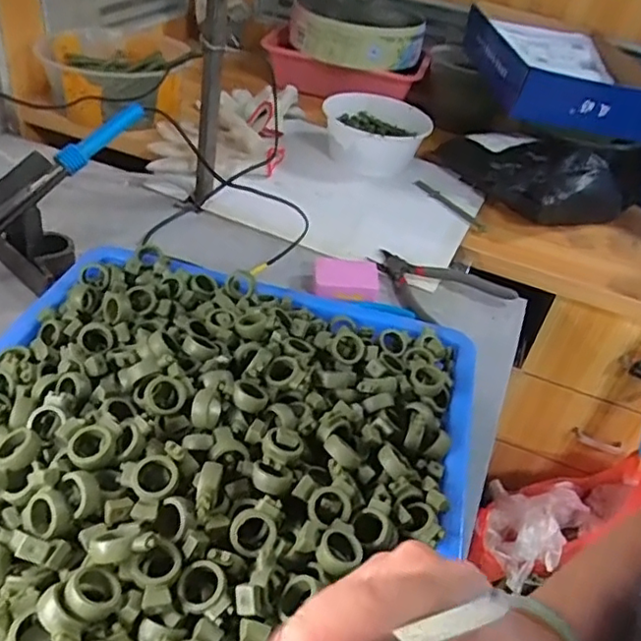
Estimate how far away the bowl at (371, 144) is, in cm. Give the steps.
Edge pixels: (327, 129), (433, 129)
Actual span ≈ 17.2 cm
Span in the image = 433 - 327 = 106 px
Focal length ≈ 600 px
Distance = focal length * actual span / span in the image = 600 * 17.2 / 106 = 97.4 cm
